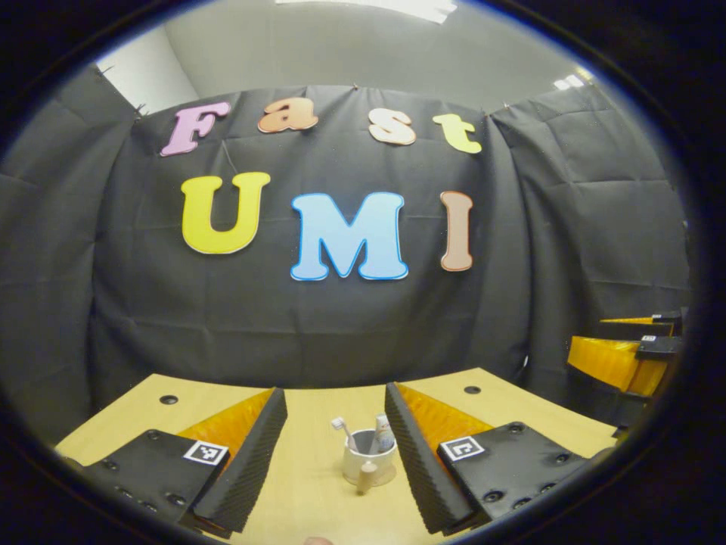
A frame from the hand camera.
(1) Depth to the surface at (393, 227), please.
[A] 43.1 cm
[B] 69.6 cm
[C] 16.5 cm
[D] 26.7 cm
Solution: B
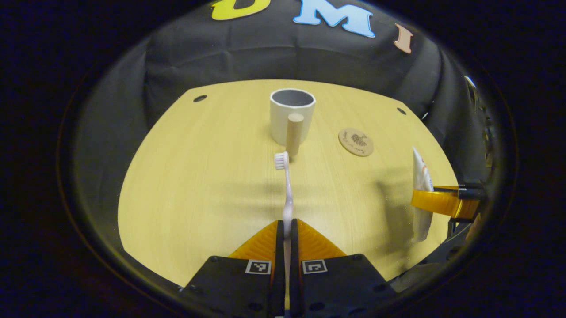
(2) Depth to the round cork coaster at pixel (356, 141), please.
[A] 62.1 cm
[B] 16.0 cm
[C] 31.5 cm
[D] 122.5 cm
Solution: C
